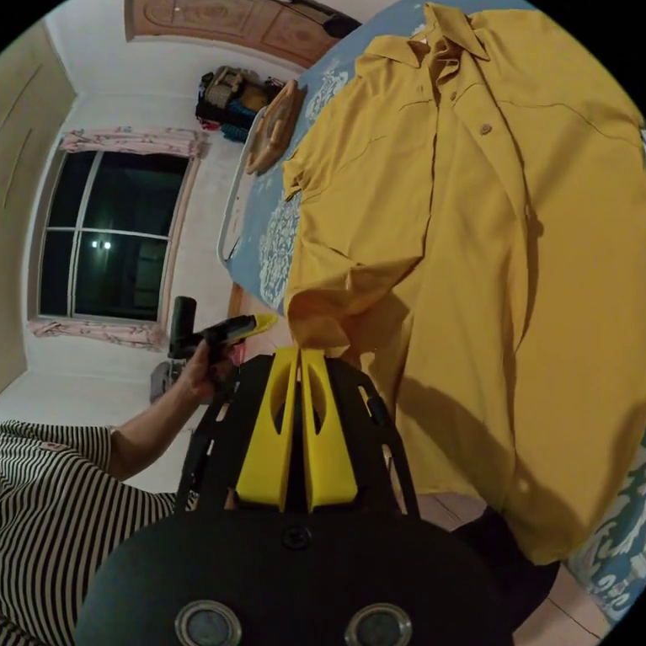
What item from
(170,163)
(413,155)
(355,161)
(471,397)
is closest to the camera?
(471,397)

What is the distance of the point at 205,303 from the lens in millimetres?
4027

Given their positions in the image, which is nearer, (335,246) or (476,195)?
(476,195)

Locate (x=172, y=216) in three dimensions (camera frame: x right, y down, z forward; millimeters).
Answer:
(-2583, -1990, 3454)

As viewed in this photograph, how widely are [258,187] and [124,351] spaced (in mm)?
3618

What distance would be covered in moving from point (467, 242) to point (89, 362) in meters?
4.83

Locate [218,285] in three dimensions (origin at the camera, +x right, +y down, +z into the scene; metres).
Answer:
(-1.883, -0.731, 4.032)

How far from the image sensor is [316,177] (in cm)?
60.2

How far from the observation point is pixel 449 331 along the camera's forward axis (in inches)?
10.15

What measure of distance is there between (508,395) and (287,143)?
122.2cm

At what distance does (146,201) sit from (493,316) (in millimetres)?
4854

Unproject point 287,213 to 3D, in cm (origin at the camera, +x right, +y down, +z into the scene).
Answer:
(-11.9, -39.7, 80.6)

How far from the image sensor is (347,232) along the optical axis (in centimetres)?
46.3

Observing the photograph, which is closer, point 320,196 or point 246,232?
point 320,196

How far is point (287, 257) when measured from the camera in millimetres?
737

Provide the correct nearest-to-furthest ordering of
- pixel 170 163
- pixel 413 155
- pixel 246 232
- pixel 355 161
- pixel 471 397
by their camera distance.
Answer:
1. pixel 471 397
2. pixel 413 155
3. pixel 355 161
4. pixel 246 232
5. pixel 170 163

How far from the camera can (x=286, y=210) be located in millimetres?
818

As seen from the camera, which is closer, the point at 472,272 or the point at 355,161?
the point at 472,272

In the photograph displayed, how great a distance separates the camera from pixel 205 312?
4083mm

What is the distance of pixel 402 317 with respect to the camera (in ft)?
1.02

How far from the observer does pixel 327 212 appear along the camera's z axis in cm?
54.5

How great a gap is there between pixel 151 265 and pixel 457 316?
4725mm

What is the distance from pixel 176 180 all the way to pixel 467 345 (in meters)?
4.79
